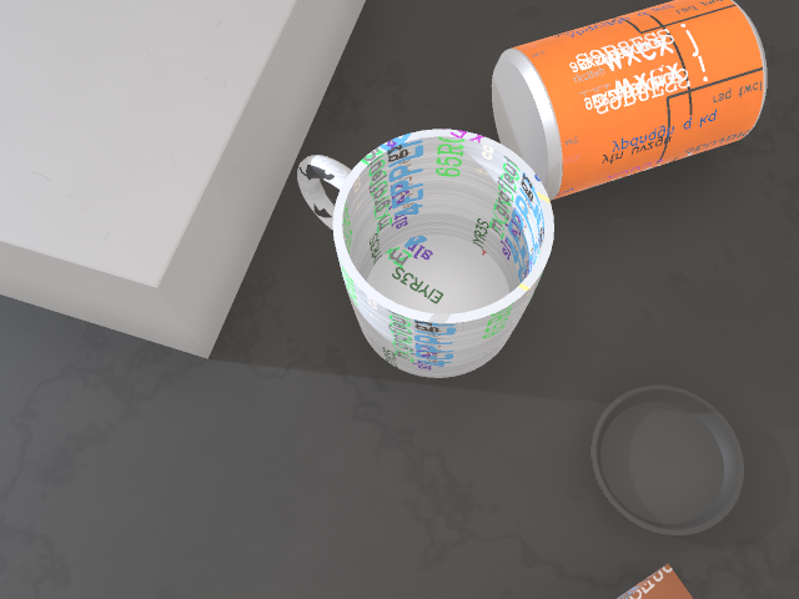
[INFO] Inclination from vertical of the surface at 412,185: 3°
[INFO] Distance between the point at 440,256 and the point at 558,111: 9 centimetres
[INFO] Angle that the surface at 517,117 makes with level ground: 90°
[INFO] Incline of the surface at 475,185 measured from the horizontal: 87°
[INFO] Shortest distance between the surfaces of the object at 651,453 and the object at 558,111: 10 centimetres
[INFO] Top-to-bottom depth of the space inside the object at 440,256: 8 centimetres
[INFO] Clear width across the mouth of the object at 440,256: 8 centimetres
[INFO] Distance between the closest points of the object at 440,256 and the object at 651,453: 5 centimetres
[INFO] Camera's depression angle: 67°
